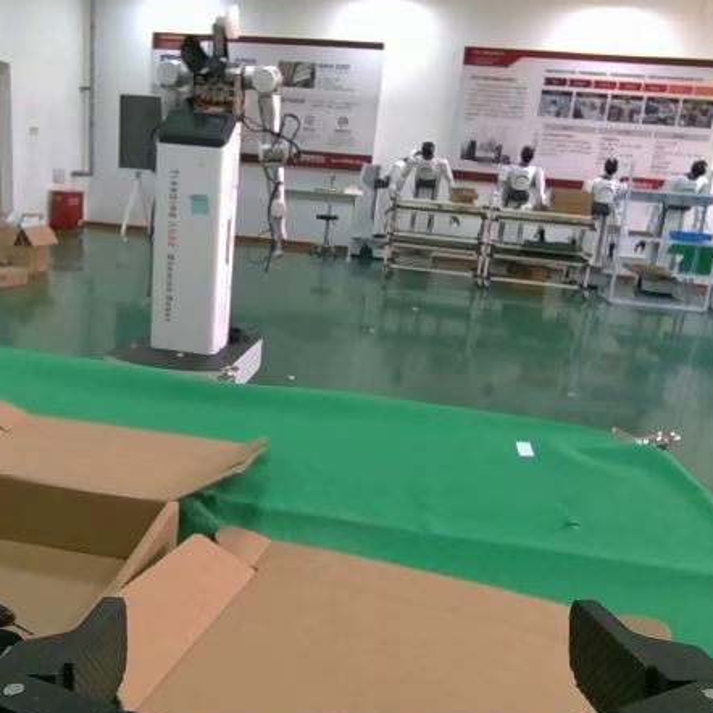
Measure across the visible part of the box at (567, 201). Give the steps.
Real size ≈ 36.6 cm
Opposite edges: (551, 199), (592, 204)
Size in pixels = √((592 − 551)² + (204 − 199)²) = 41 px
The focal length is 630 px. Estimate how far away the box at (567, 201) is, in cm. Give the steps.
Distance = focal length × real size / size in pixels = 630 × 36.6 / 41 = 562.4 cm
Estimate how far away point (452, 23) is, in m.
6.083
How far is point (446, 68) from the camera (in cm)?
618.6
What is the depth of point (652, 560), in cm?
50.1
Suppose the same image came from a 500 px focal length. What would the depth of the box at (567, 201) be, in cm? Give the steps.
Distance = focal length × real size / size in pixels = 500 × 36.6 / 41 = 446.3 cm
